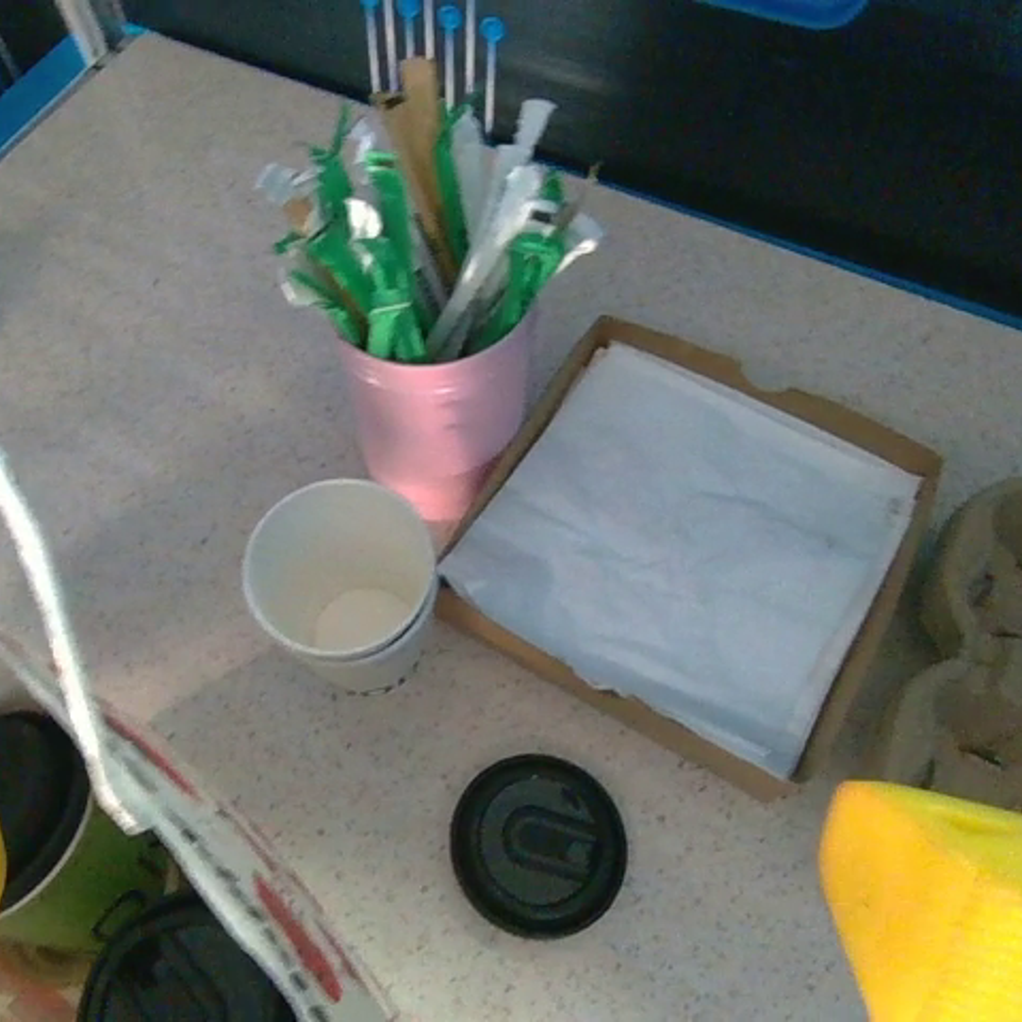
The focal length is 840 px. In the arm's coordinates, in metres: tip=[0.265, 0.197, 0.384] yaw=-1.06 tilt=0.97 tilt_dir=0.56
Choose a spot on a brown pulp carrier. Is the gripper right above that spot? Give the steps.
Brown pulp carrier: at (1001, 641)
Where the gripper would land: (462, 947)
Error right in the picture ≈ 0.268 m
Error up in the picture ≈ 0.126 m
Picture right, in the arm's axes = (cos(yaw), sin(yaw)) = (cos(-1.06), sin(-1.06)) = (0.489, -0.872)
Picture up, in the arm's axes = (-sin(yaw), cos(yaw)) = (0.872, 0.489)
Move = error right × picture right + error up × picture up = 0.268 × (0.489, -0.872) + 0.126 × (0.872, 0.489) = (0.241, -0.172) m
New position = tip + move = (0.265, 0.197) + (0.241, -0.172) = (0.506, 0.025) m
Distance to move = √(0.241² + (-0.172)²) = 0.296 m
Lined up (within 0.02 m)? 0.296 ≥ 0.02, so no
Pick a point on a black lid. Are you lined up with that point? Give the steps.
Black lid: at (541, 846)
Where the gripper would land: (462, 947)
Error right in the picture ≈ 0.041 m
Error up in the picture ≈ 0.043 m
Picture right, in the arm's axes = (cos(yaw), sin(yaw)) = (cos(-1.06), sin(-1.06)) = (0.489, -0.872)
Picture up, in the arm's axes = (-sin(yaw), cos(yaw)) = (0.872, 0.489)
Move = error right × picture right + error up × picture up = 0.041 × (0.489, -0.872) + 0.043 × (0.872, 0.489) = (0.058, -0.015) m
New position = tip + move = (0.265, 0.197) + (0.058, -0.015) = (0.323, 0.182) m
Distance to move = √(0.058² + (-0.015)²) = 0.060 m
Lined up (within 0.02 m)? 0.060 ≥ 0.02, so no
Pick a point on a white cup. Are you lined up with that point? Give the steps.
White cup: at (341, 586)
Where the gripper would land: (462, 947)
Error right in the picture ≈ -0.061 m
Error up in the picture ≈ 0.186 m
Picture right, in the arm's axes = (cos(yaw), sin(yaw)) = (cos(-1.06), sin(-1.06)) = (0.489, -0.872)
Picture up, in the arm's axes = (-sin(yaw), cos(yaw)) = (0.872, 0.489)
Move = error right × picture right + error up × picture up = -0.061 × (0.489, -0.872) + 0.186 × (0.872, 0.489) = (0.132, 0.144) m
New position = tip + move = (0.265, 0.197) + (0.132, 0.144) = (0.397, 0.341) m
Distance to move = √(0.132² + 0.144²) = 0.195 m
Lined up (within 0.02 m)? 0.195 ≥ 0.02, so no
